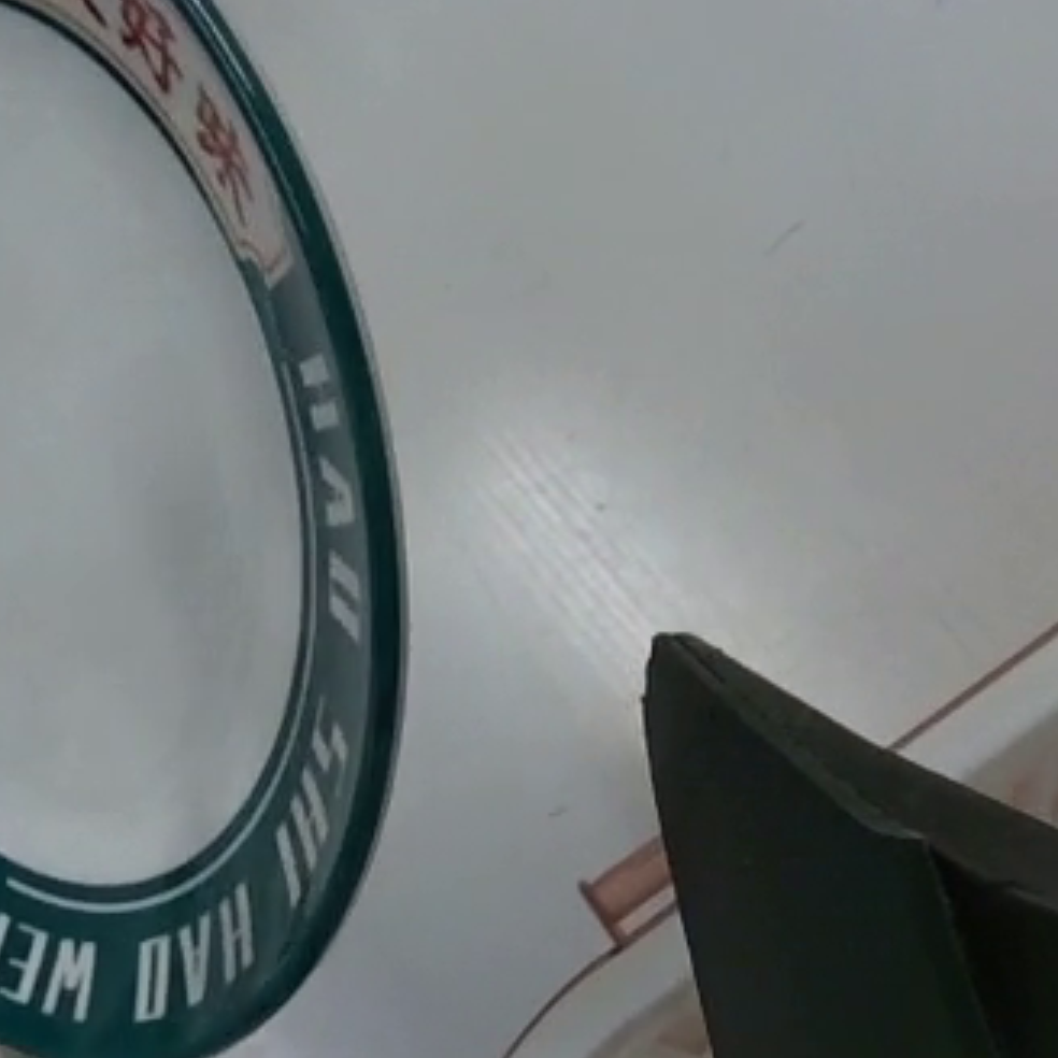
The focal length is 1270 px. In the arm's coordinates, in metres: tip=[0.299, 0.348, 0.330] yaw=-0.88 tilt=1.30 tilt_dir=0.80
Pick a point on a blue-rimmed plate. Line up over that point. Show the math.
Blue-rimmed plate: at (27, 388)
Where the gripper would land: (315, 670)
Offset right in the image ≈ -0.055 m
Offset up in the image ≈ 0.054 m
Image right, in the arm's axes = (cos(yaw), sin(yaw)) = (cos(-0.88), sin(-0.88)) = (0.637, -0.771)
Image up, in the arm's axes = (-sin(yaw), cos(yaw)) = (0.771, 0.637)
Move = offset right × image right + offset up × image up = -0.055 × (0.637, -0.771) + 0.054 × (0.771, 0.637) = (0.007, 0.077) m
Target = tip + move = (0.299, 0.348) + (0.007, 0.077) = (0.306, 0.425) m
Length of the move = √(0.007² + 0.077²) = 0.077 m
Lined up to begin with (within 0.02 m)? 0.077 ≥ 0.02, so no
